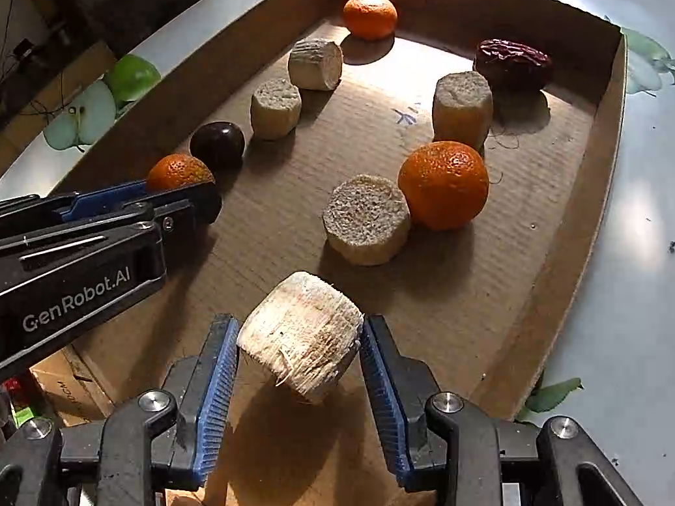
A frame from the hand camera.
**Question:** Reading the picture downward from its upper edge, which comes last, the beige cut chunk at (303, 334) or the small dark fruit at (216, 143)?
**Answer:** the beige cut chunk

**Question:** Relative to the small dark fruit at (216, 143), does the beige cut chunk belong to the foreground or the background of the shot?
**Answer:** the foreground

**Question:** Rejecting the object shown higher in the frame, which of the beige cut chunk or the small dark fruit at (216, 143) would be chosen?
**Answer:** the beige cut chunk

